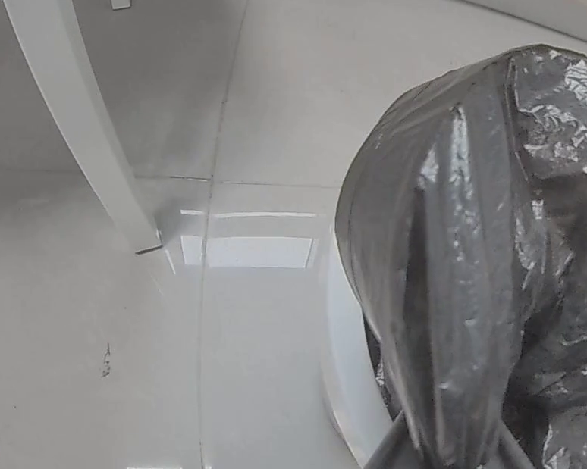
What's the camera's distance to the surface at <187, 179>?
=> It's 42.2cm away.
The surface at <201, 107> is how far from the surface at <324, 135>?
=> About 14.9cm apart.
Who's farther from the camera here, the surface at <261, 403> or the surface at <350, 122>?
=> I think the surface at <350, 122>.
